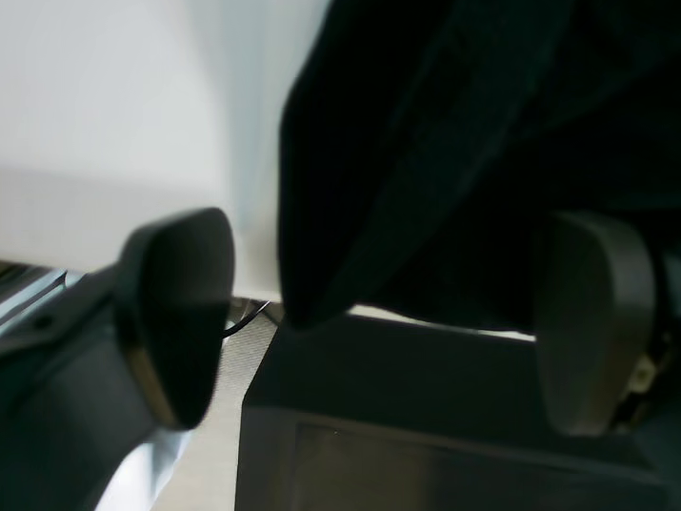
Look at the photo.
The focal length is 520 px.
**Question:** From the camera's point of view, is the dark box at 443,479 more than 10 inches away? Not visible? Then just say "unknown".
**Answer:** Yes

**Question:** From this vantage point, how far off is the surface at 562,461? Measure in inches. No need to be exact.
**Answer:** 18 inches

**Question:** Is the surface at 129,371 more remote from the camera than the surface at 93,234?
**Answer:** No

